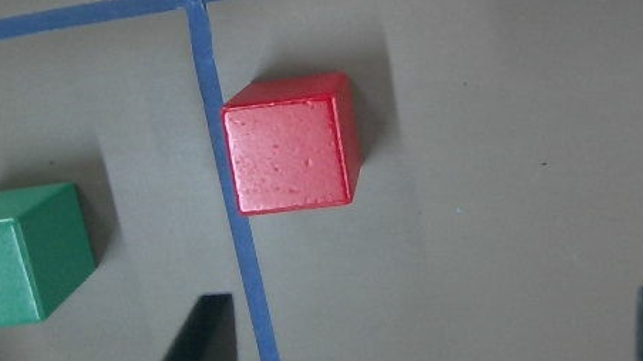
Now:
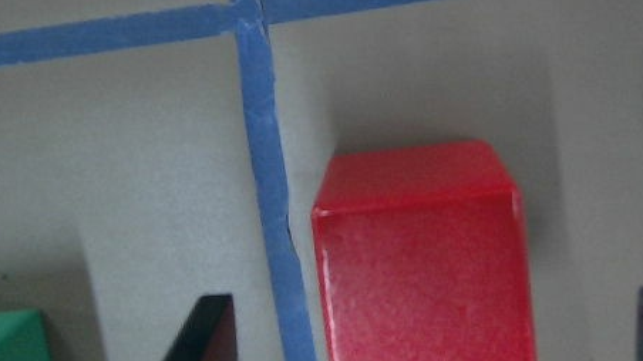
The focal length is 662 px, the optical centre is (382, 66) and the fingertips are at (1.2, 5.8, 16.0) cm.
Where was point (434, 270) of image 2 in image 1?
[291, 141]
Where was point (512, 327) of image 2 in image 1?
[336, 171]
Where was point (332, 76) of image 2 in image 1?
[247, 33]
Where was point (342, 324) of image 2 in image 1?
[240, 173]
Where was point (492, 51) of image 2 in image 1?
[346, 16]
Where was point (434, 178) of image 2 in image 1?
[298, 91]
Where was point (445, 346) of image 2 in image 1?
[299, 183]
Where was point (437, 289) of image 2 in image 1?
[293, 151]
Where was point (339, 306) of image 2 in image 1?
[239, 163]
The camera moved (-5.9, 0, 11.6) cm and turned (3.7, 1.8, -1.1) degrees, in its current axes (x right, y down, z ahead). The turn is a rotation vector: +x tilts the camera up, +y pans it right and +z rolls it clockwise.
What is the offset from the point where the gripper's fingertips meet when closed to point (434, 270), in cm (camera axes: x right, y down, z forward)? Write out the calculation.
In image 1: (291, 141)
Lens distortion: small
Corrected for the turn = (291, 141) rotated by (-3.7, -1.8, 1.1) degrees = (267, 183)
Disparity in x = 267 - 434 = -167 px
Pixels from centre = 267 - 382 = -115 px
Depth = (focal length * move right - pixels from centre * move ahead) / disparity = (662 * (-5.9) - (-115) * 11.6) / (-167) = (-3905.8 - (-1334)) / (-167) = -2571.8 / (-167) = 15.4 cm
Right of the camera = (x - centre x) * depth / focal length = (434 - 382) * 15.4 / 662 = 1.2 cm
Down from the camera = (y - centre y) * depth / focal length = (270 - 66) * 15.4 / 662 = 4.7 cm
From the fingertips = (right, down, depth) - fingertips = (1.2, 4.7, 15.4) - (1.2, 5.8, 16.0) = (0.0, -1.1, -0.6) cm
Between the fingers? maybe
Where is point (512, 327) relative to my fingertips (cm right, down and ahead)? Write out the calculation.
In image 1: (336, 171)
Lens distortion: small
Corrected for the turn = (336, 171) rotated by (-3.7, -1.8, 1.1) degrees = (312, 215)
Disparity in x = 312 - 512 = -200 px
Pixels from centre = 312 - 382 = -70 px
Depth = (focal length * move right - pixels from centre * move ahead) / disparity = (662 * (-5.9) - (-70) * 11.6) / (-200) = (-3905.8 - (-812)) / (-200) = -3093.8 / (-200) = 15.5 cm
Right of the camera = (x - centre x) * depth / focal length = (512 - 382) * 15.5 / 662 = 3.0 cm
Down from the camera = (y - centre y) * depth / focal length = (327 - 66) * 15.5 / 662 = 6.1 cm
From the fingertips = (right, down, depth) - fingertips = (3.0, 6.1, 15.5) - (1.2, 5.8, 16.0) = (1.8, 0.3, -0.5) cm
Between the fingers? yes
